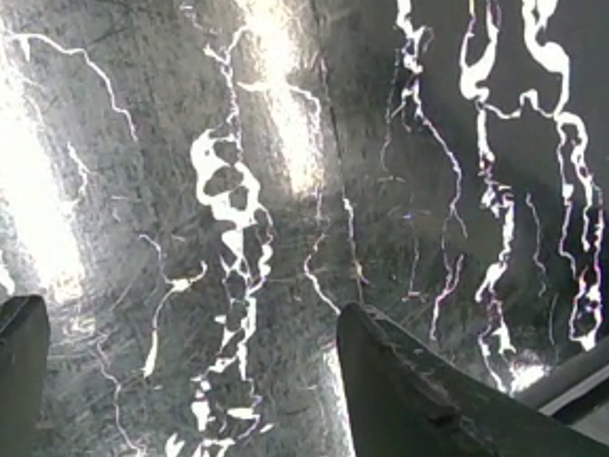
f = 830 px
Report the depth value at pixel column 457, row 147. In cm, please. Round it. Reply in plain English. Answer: I'd estimate 38cm.
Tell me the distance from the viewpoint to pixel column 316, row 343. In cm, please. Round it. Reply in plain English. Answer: 37cm, roughly.
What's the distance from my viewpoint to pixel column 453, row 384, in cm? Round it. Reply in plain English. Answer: Around 11cm.
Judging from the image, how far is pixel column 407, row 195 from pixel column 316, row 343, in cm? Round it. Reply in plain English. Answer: Somewhere around 8cm.
